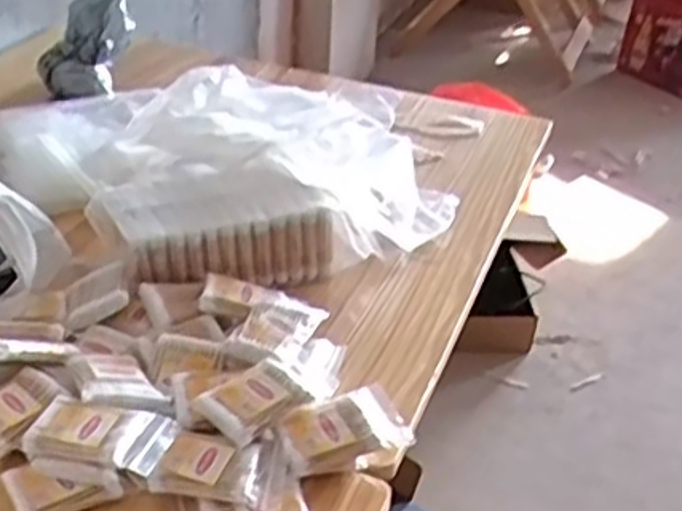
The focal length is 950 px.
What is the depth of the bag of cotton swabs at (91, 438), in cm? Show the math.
Edge pixels: (32, 424), (170, 446)
Real span ≈ 10.0 cm
Span in pixels = √((170 − 32)² + (446 − 424)²) = 140 px
Distance = focal length × real span ÷ span in pixels = 950 × 10.0 ÷ 140 = 67.9 cm
